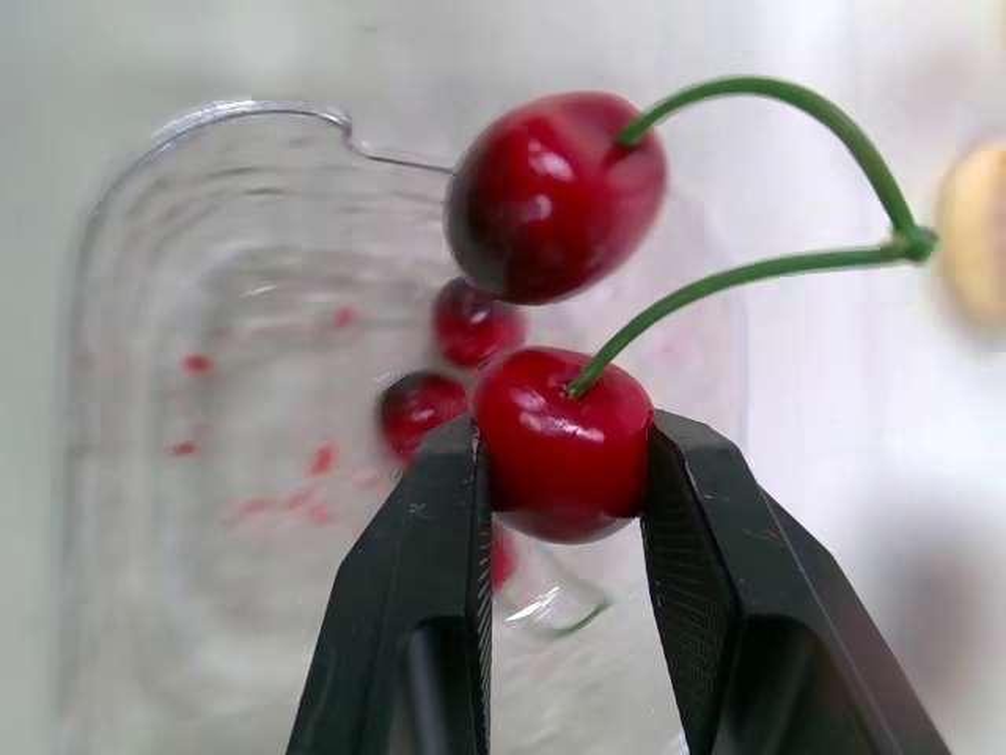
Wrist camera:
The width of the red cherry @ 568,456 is 2.3 centimetres.
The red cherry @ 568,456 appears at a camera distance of 8.3 centimetres.
